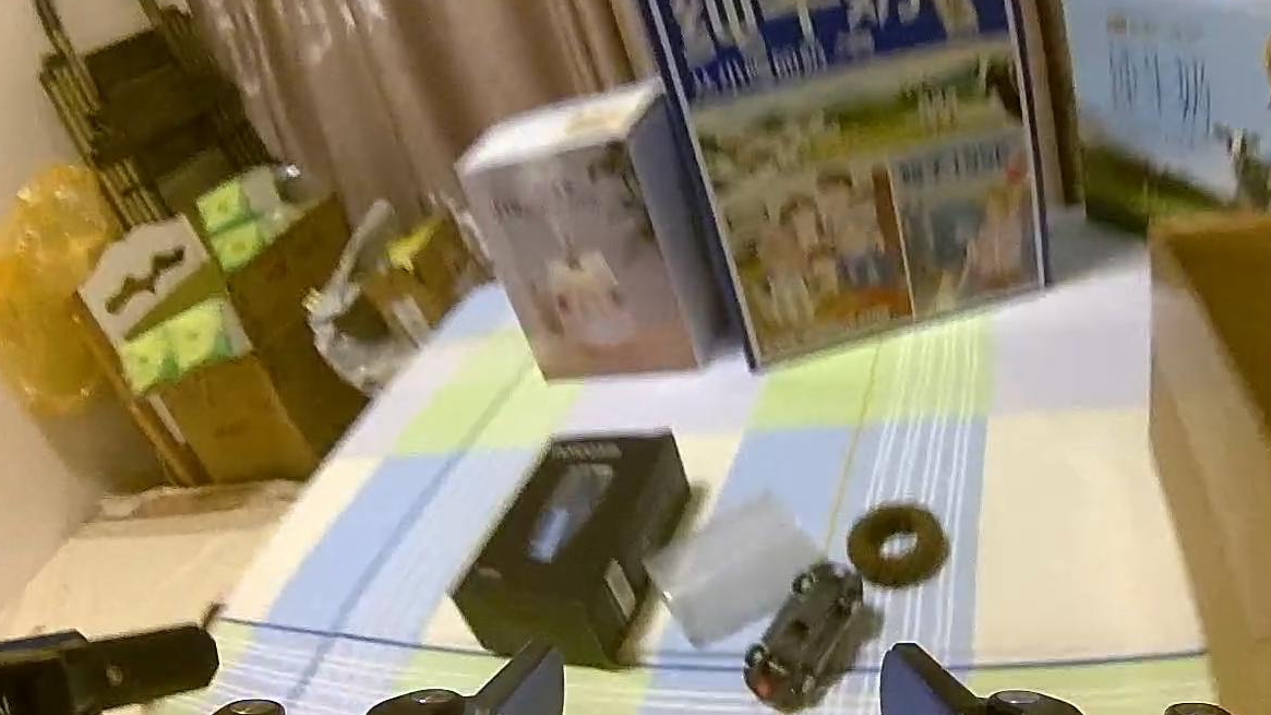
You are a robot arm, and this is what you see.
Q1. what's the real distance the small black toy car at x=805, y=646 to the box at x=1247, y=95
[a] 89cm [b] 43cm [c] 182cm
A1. b

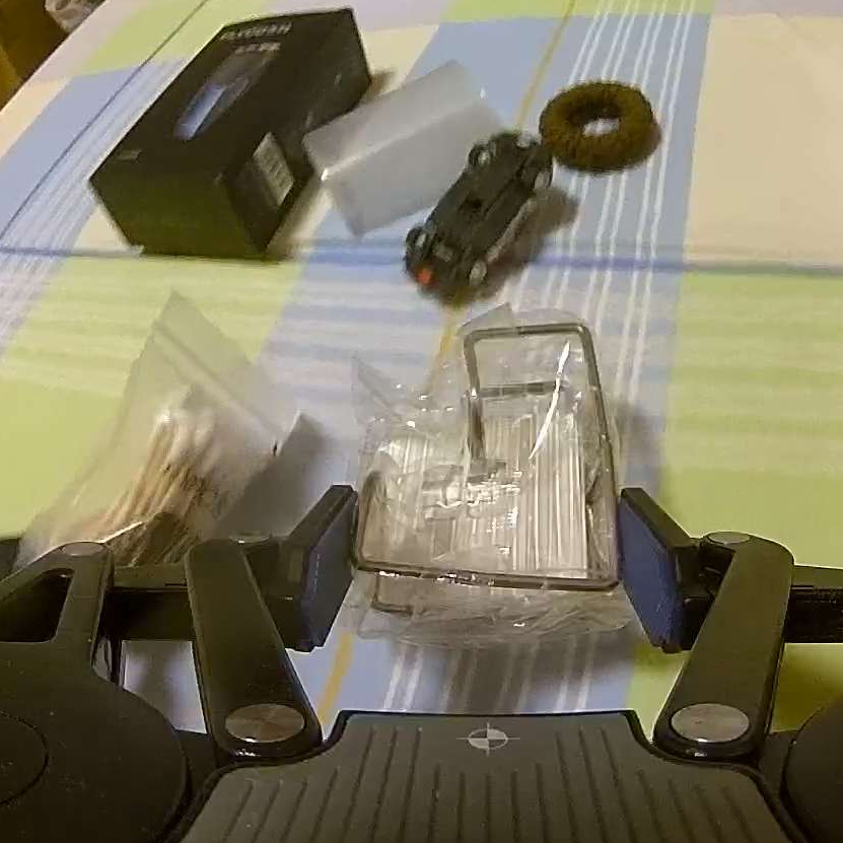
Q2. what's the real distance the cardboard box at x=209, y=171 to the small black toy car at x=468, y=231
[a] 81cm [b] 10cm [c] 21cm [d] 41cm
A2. b

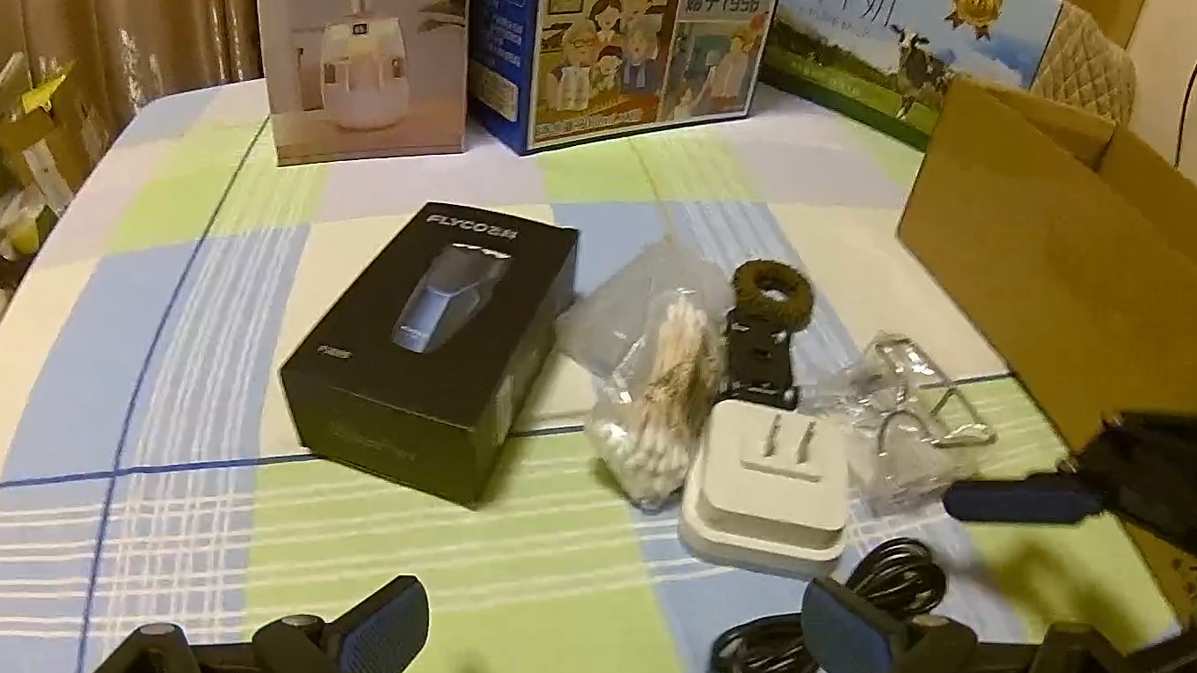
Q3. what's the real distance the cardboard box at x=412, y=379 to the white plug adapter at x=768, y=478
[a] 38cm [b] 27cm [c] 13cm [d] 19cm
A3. c

